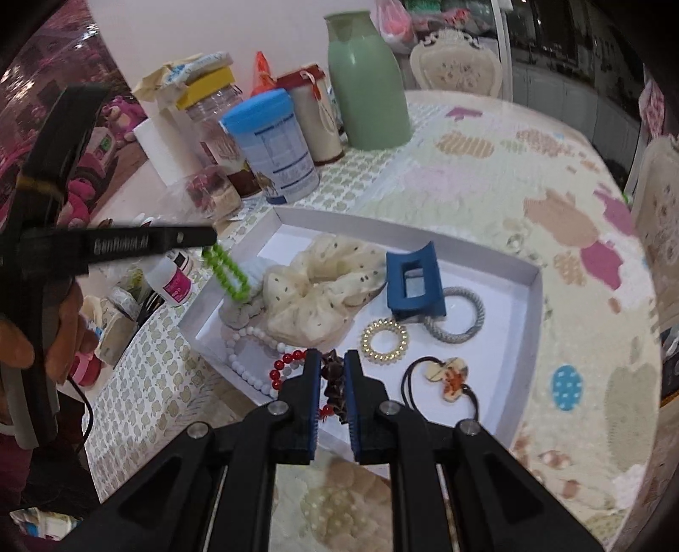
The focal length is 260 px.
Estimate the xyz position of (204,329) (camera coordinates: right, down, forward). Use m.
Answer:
(-0.152, 0.049, 0.293)

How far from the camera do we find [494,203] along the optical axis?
10.91 inches

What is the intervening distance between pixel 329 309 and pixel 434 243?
12.5 centimetres

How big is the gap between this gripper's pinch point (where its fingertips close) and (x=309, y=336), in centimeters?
8.8

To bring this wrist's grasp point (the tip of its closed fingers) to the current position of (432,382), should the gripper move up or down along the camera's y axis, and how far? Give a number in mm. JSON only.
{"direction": "down", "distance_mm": 38}

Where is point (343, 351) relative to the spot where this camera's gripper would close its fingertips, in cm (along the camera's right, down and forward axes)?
(1.3, 1.8, 9.6)

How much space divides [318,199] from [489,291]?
0.892 ft

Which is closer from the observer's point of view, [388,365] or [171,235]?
[171,235]

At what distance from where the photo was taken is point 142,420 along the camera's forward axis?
23.8cm

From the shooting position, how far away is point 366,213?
32.8cm

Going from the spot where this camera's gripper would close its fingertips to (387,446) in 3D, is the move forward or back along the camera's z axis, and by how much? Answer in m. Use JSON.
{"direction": "back", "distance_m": 0.066}

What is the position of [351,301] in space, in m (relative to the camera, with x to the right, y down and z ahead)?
(0.021, 0.010, 0.230)

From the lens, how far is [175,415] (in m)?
0.235

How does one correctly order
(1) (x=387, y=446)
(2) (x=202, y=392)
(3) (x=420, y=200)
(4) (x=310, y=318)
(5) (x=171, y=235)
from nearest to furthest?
(1) (x=387, y=446) < (5) (x=171, y=235) < (4) (x=310, y=318) < (2) (x=202, y=392) < (3) (x=420, y=200)

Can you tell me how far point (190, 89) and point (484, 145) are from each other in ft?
1.695

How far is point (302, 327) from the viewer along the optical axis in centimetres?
22.1

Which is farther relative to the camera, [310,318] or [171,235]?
[310,318]

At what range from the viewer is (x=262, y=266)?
267 millimetres

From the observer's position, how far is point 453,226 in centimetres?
27.4

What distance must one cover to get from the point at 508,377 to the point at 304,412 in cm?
18.4

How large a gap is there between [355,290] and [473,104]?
0.689m

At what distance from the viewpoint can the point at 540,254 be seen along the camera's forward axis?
21.7cm

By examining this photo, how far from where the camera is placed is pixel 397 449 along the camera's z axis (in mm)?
60

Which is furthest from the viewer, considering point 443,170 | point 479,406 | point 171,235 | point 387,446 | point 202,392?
point 443,170

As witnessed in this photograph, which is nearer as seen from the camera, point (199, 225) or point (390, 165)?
point (199, 225)

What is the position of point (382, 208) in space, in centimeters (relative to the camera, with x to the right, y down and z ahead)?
(7.2, -10.7, 32.5)

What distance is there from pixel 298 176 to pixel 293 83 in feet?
0.513
